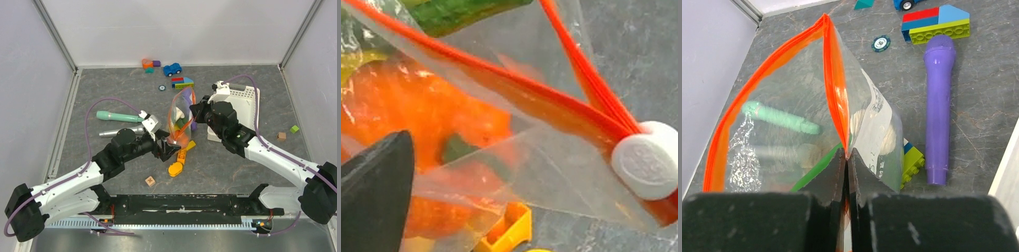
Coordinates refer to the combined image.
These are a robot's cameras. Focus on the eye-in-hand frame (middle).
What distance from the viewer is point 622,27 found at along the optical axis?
1.379ft

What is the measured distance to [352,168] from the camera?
0.119 metres

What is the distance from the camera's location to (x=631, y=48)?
414mm

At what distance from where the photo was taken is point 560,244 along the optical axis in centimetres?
34.0

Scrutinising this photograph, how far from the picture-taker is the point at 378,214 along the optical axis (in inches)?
4.78

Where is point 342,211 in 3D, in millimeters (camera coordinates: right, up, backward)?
(-30, -15, -101)

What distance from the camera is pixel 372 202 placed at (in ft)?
0.381

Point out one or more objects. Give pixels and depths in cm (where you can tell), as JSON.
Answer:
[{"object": "orange pumpkin", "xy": [415, 114]}, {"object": "white slider", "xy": [650, 163], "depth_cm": 10.8}]

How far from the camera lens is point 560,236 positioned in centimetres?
34.2

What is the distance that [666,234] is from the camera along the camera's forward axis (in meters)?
0.356
